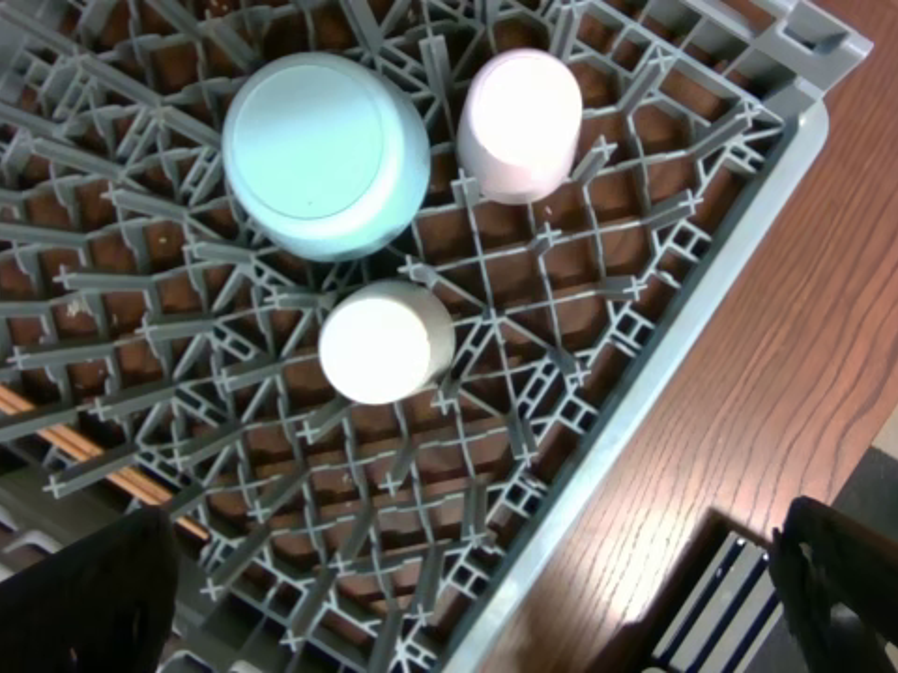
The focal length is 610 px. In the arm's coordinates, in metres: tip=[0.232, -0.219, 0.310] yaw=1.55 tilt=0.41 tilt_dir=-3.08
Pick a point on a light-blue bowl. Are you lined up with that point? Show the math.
Light-blue bowl: at (324, 131)
Going straight down, the gripper lands at: (484, 374)
Error right in the image: about -0.084 m
Error up in the image: about 0.135 m
Image right, in the arm's axes = (cos(yaw), sin(yaw)) = (cos(1.55), sin(1.55)) = (0.021, 1.000)
Image up, in the arm's axes = (-sin(yaw), cos(yaw)) = (-1.000, 0.021)
Move = error right * image right + error up * image up = -0.084 * (0.021, 1.000) + 0.135 * (-1.000, 0.021) = (-0.137, -0.081) m
Goal = tip + move = (0.232, -0.219) + (-0.137, -0.081) = (0.095, -0.300) m
Length of the move = sqrt((-0.137)^2 + (-0.081)^2) = 0.159 m
Lined up (within 0.02 m)? 0.159 >= 0.02, so no
